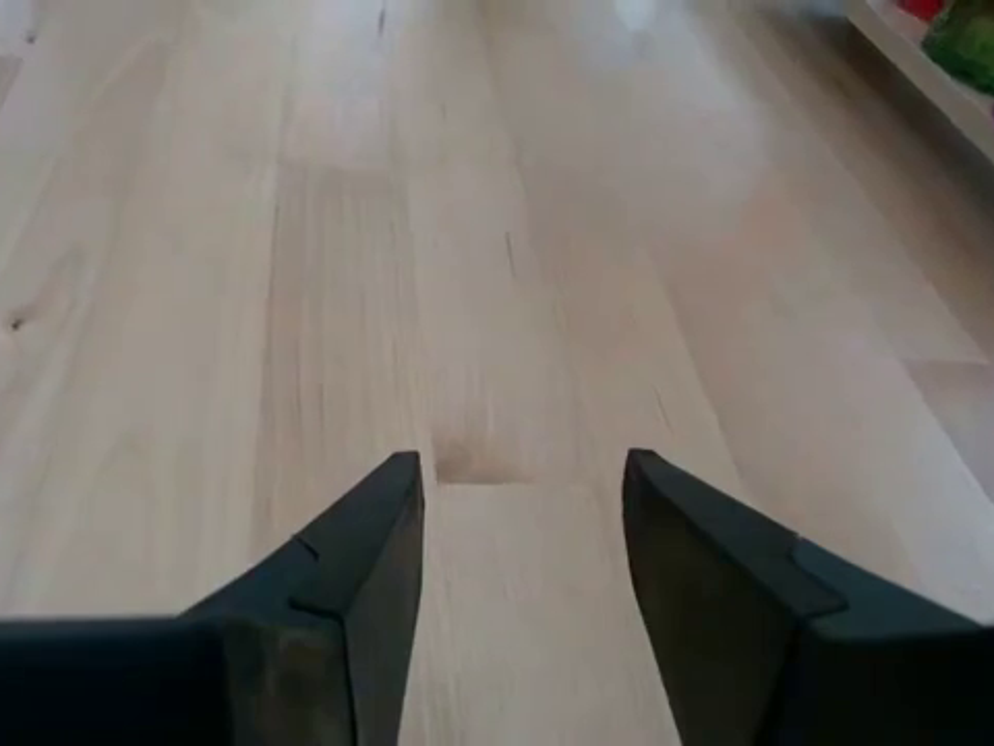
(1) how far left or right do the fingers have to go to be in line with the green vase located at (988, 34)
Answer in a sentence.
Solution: In the left-right direction, the green vase located at (988, 34) is displaced from the claw by 25.1 centimetres right.
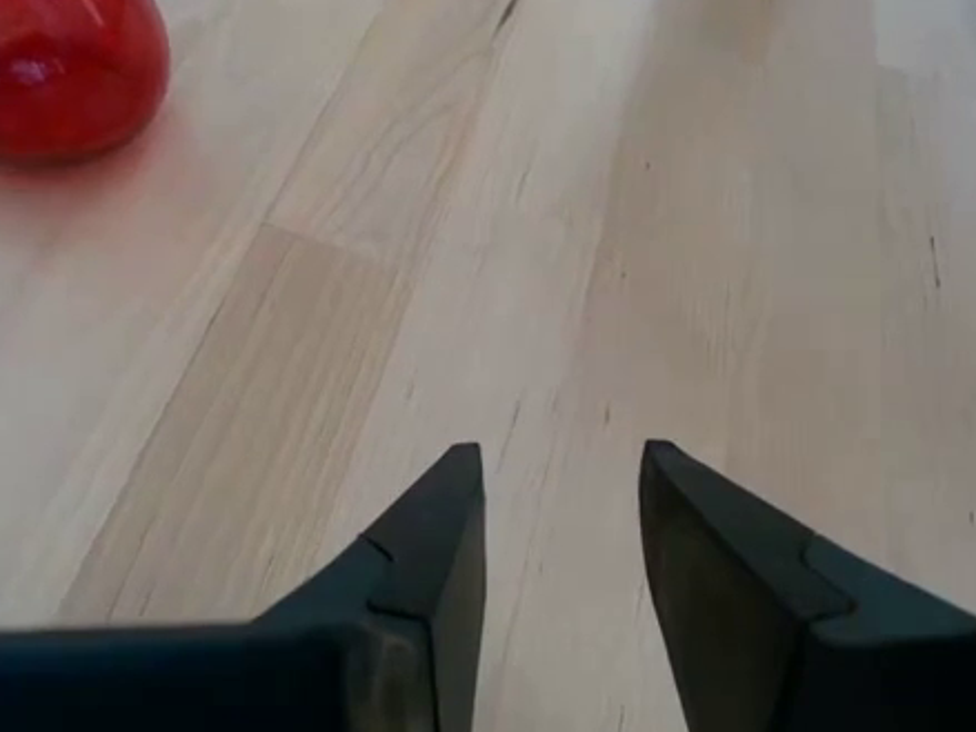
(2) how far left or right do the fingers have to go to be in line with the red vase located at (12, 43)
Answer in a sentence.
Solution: In the left-right direction, the red vase located at (12, 43) is displaced from the claw by 12.7 centimetres left.
